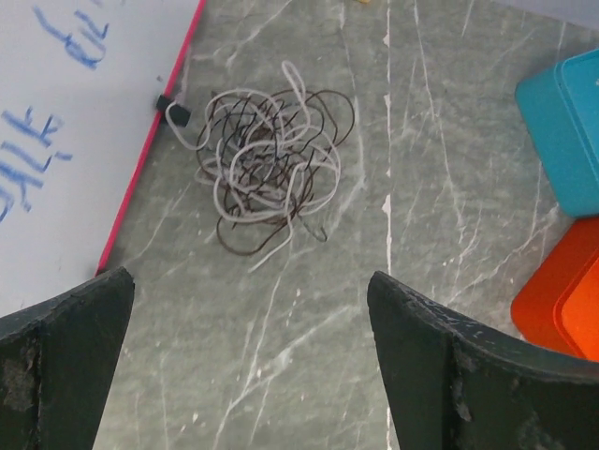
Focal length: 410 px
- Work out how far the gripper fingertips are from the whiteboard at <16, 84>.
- The gap is 0.194 m.
